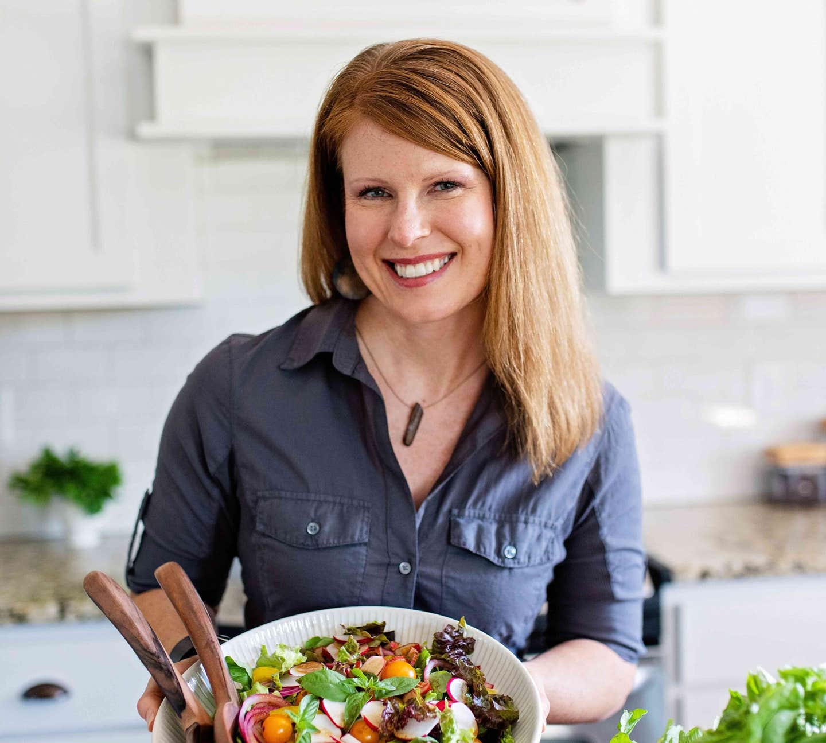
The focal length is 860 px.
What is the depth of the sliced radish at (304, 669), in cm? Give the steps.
Opposite edges: (290, 674), (320, 662)
Actual size ~ 3.2 cm
Size in the image = sqrt((320 - 290)**2 + (674 - 662)**2) = 32 px
Depth = focal length * actual size / size in the image = 860 * 3.2 / 32 = 86.0 cm
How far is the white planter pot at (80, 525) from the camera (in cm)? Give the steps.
Opposite edges: (75, 505), (75, 549)
Actual size ~ 10.9 cm
Size in the image = 549 - 505 = 44 px
Depth = focal length * actual size / size in the image = 860 * 10.9 / 44 = 213.0 cm
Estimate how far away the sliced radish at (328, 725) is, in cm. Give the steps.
Opposite edges: (311, 735), (342, 735)
Actual size ~ 2.7 cm
Size in the image = 342 - 311 = 31 px
Depth = focal length * actual size / size in the image = 860 * 2.7 / 31 = 74.9 cm
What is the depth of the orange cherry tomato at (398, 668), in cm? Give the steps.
Opposite edges: (381, 673), (415, 672)
Actual size ~ 3.2 cm
Size in the image = sqrt((415 - 381)**2 + (673 - 672)**2) = 34 px
Depth = focal length * actual size / size in the image = 860 * 3.2 / 34 = 80.9 cm
